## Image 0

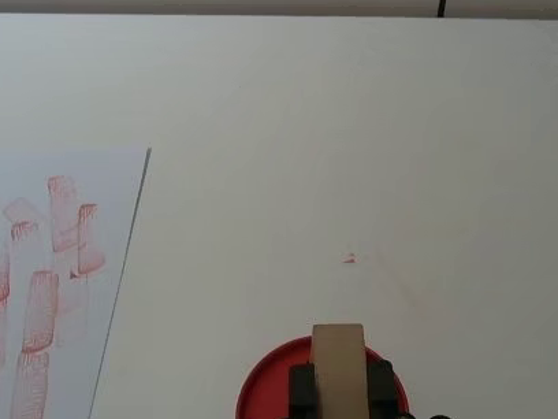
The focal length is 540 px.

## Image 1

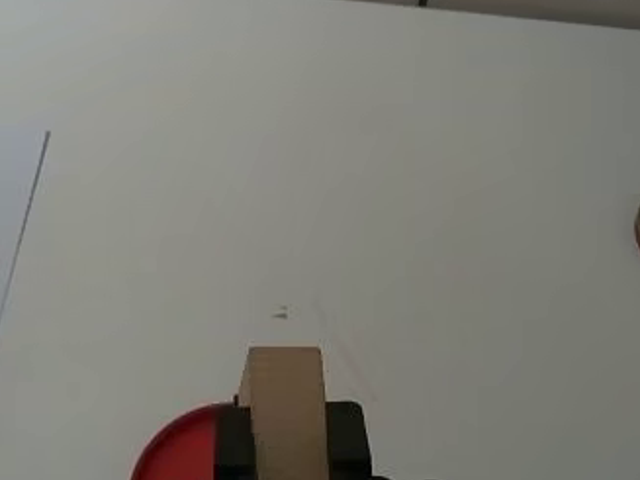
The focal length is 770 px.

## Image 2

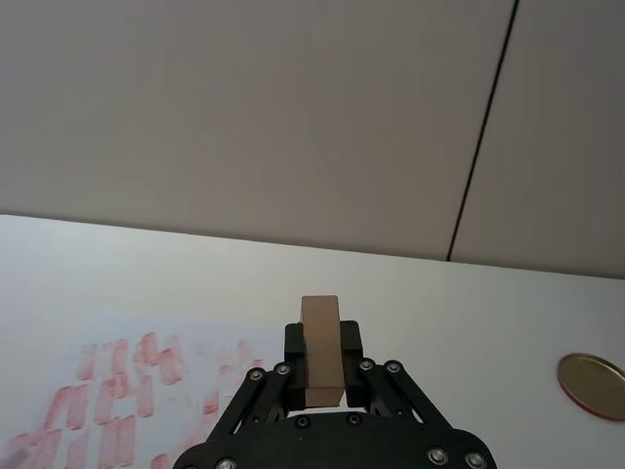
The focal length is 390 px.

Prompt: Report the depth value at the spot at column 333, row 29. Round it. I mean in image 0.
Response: approx. 37 cm

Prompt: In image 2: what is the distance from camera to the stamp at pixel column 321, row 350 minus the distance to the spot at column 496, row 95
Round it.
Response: approx. -21 cm

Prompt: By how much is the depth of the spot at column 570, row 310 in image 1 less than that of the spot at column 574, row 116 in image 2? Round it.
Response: 7 cm

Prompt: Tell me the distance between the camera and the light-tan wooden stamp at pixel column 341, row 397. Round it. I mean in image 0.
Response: approx. 16 cm

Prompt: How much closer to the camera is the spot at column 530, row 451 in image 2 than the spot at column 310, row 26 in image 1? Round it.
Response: 9 cm

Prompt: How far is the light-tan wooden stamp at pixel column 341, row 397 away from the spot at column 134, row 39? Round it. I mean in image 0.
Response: approx. 30 cm

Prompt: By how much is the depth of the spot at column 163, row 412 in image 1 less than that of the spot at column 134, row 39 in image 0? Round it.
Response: 12 cm

